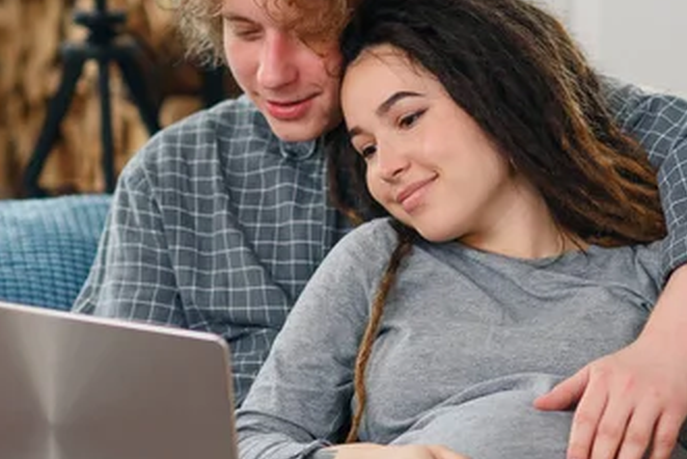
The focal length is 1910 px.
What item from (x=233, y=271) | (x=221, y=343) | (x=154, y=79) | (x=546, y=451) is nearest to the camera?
(x=221, y=343)

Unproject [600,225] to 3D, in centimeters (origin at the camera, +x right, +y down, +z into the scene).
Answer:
(23, 0, 172)

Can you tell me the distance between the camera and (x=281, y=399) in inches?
64.9

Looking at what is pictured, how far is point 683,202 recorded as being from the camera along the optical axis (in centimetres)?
169

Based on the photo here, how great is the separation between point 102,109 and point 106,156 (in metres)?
0.10

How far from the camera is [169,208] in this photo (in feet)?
6.31

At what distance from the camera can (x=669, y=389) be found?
1549mm

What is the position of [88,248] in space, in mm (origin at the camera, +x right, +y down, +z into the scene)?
(-298, 22, 2226)

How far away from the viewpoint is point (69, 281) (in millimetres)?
2180

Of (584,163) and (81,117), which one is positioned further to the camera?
(81,117)

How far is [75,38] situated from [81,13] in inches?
22.0

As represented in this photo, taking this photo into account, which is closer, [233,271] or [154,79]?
[233,271]

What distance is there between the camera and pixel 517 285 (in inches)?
66.6

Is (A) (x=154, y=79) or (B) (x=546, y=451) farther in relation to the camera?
(A) (x=154, y=79)

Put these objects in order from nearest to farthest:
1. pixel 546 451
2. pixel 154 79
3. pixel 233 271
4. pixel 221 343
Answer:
pixel 221 343
pixel 546 451
pixel 233 271
pixel 154 79

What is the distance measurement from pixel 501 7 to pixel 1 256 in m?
0.72

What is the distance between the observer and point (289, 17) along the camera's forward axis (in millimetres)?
1791

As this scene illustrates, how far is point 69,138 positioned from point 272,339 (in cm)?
200

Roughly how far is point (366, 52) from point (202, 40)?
1.05ft

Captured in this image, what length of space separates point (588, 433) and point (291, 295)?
484 mm

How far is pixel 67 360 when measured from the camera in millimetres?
1371

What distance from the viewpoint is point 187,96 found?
3.57 metres

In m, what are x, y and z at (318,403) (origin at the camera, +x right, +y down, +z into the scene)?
(-0.02, 0.15, 1.66)
